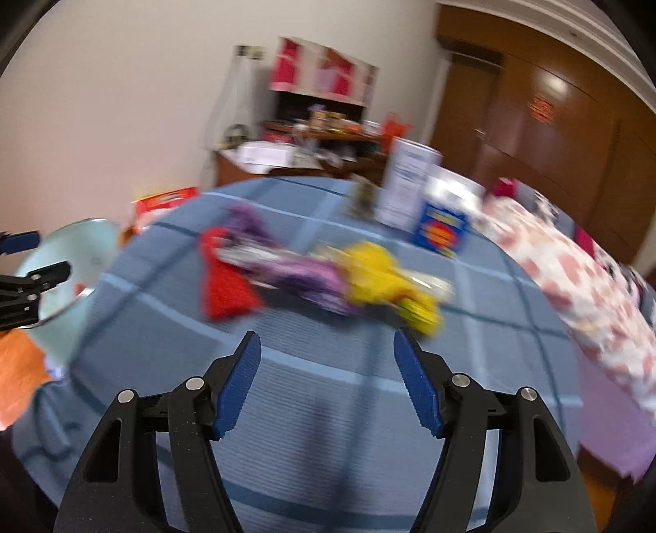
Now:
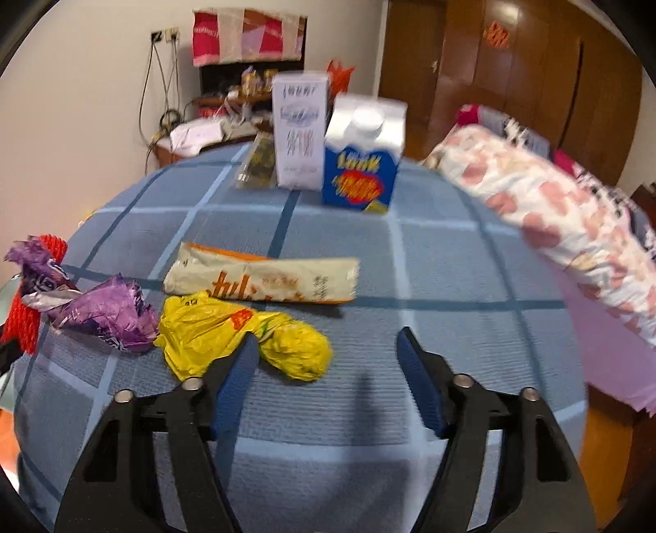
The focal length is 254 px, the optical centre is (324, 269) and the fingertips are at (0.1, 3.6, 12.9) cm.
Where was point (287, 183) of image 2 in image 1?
[387, 219]
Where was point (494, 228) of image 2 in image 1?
[524, 282]
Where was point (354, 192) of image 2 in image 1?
[436, 238]
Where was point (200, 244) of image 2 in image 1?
[333, 245]
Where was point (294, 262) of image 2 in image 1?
[409, 271]
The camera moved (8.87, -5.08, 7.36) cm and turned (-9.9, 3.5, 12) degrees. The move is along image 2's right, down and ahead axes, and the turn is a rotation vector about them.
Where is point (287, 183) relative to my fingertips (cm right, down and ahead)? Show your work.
In image 1: (387, 219)
Lens distortion: small
Corrected for the turn = (387, 219) rotated by (9.9, -3.5, -12) degrees = (357, 161)
Disparity in x = 357 - 287 = 70 px
Pixels from centre = 357 - 324 = 33 px
Depth = (focal length * move right - pixels from centre * move ahead) / disparity = (254 * 8.87 - 33 * 7.36) / 70 = (2252.98 - 242.88) / 70 = 2010.1 / 70 = 28.7 cm
Right of the camera ~ -4.4 cm
Down from the camera ~ -10.2 cm
Offset = (right, down, depth) - fingertips = (-4.4, -10.2, 28.7) - (0.1, 3.6, 12.9) = (-4.5, -13.8, 15.8) cm
Between the fingers? no
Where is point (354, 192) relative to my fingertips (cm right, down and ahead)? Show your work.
In image 1: (436, 238)
Lens distortion: too large to triangulate
Depth by eye ~ 25.0 cm
Right of the camera ~ 3.1 cm
Down from the camera ~ -7.8 cm
Offset = (right, down, depth) - fingertips = (3.1, -7.8, 25.0) - (0.1, 3.6, 12.9) = (3.0, -11.4, 12.1) cm
Between the fingers? no
